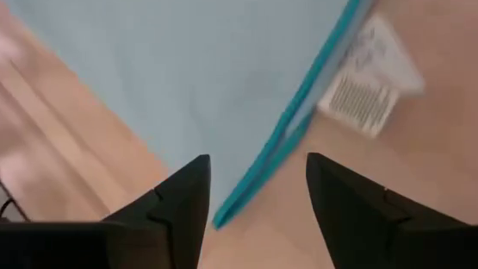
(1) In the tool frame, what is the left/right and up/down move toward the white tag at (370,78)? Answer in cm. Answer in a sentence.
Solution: Lining the jaws up with the white tag at (370,78) requires a translation of 6.2 cm right and 2.4 cm up.
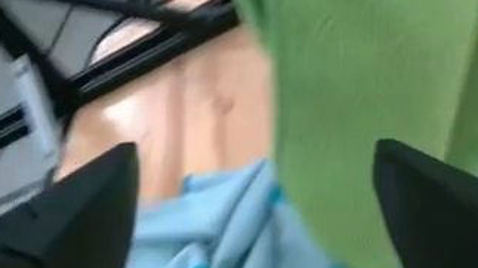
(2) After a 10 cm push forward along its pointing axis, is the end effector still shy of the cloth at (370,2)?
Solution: No
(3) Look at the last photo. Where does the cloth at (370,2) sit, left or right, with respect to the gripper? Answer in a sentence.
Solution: The cloth at (370,2) is positioned to the gripper's right.
